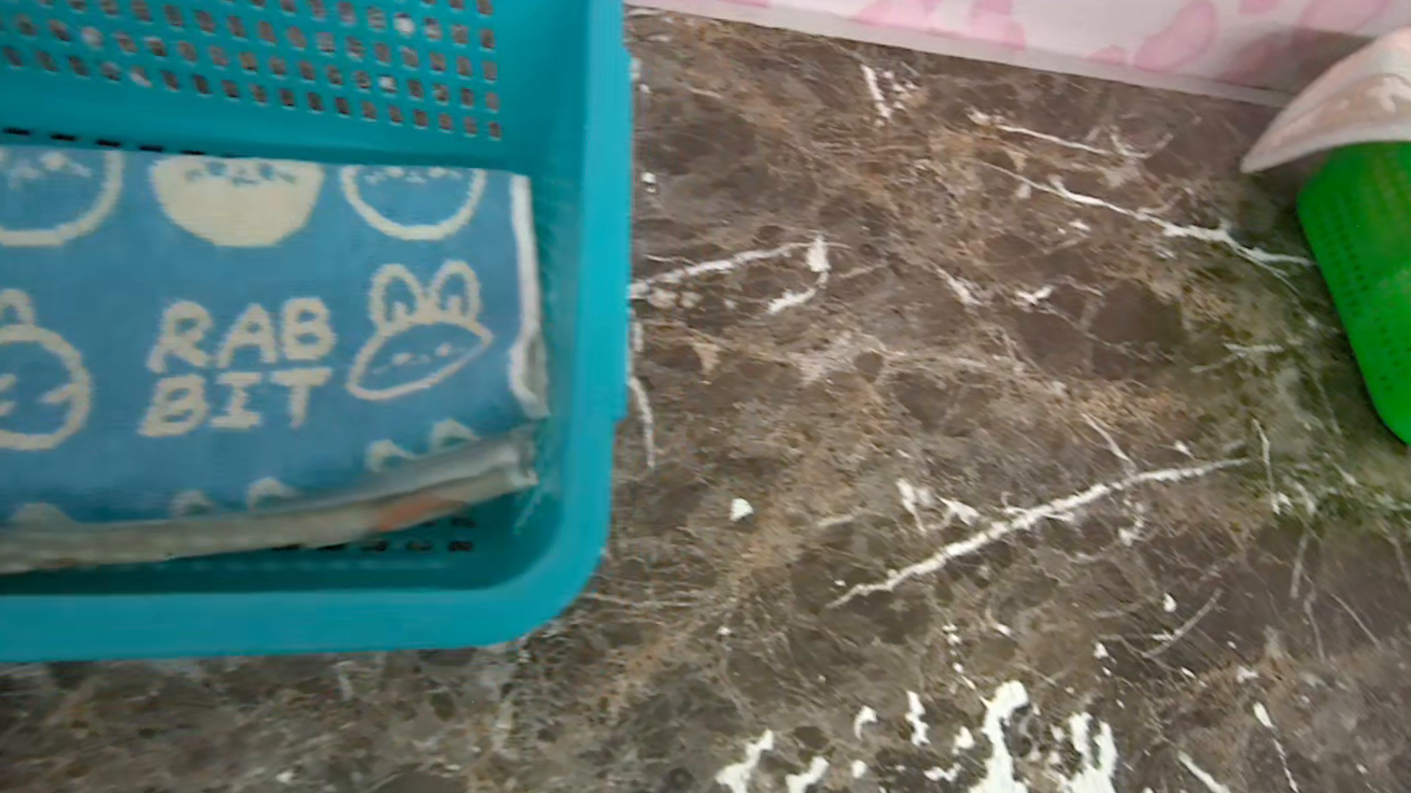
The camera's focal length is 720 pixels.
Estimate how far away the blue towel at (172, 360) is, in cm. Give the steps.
Real size ≈ 12.1 cm
Endpoints: (172, 156), (172, 515)
Size in the image = 515 - 156 = 359 px
Depth = focal length · real size / size in the image = 720 · 12.1 / 359 = 24.3 cm
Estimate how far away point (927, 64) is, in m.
0.471
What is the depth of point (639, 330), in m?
0.347
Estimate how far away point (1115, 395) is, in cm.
41.7
